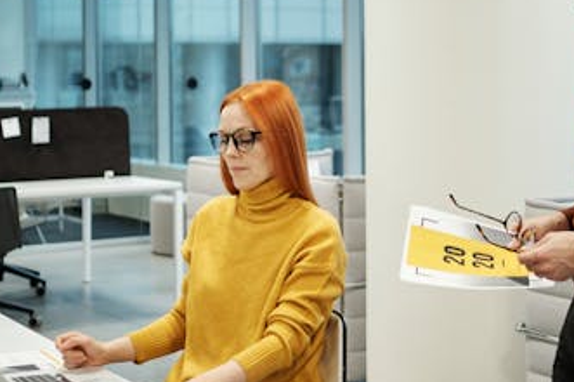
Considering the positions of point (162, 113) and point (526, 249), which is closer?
point (526, 249)

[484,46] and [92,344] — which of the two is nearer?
[92,344]

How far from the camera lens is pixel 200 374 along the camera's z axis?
251cm

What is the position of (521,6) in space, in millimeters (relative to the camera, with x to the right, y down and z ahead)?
(752, -593, 4034)

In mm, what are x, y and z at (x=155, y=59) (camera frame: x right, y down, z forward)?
(-1090, -1085, 10509)

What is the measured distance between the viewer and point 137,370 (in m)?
5.73

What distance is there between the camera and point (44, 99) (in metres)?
9.93

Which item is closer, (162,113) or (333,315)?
(333,315)

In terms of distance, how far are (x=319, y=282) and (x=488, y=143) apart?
5.66 ft

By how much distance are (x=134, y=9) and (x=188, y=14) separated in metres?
0.46

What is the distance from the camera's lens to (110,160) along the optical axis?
781 centimetres

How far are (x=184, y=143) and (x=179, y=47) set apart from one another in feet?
2.62

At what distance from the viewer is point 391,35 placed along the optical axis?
4181 millimetres

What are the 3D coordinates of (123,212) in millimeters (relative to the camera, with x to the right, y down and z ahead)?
(-1340, 178, 10450)

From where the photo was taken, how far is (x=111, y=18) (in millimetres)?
10308

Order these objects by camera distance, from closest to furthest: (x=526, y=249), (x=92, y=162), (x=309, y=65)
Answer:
(x=526, y=249), (x=92, y=162), (x=309, y=65)

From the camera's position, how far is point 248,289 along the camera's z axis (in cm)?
252

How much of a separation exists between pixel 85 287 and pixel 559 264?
20.3 feet

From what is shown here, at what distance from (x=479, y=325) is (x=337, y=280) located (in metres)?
1.69

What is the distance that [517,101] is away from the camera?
13.3ft

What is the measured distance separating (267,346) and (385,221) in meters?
1.93

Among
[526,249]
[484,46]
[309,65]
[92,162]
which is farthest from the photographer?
[309,65]

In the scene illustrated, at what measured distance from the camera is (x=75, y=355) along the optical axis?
2424 mm
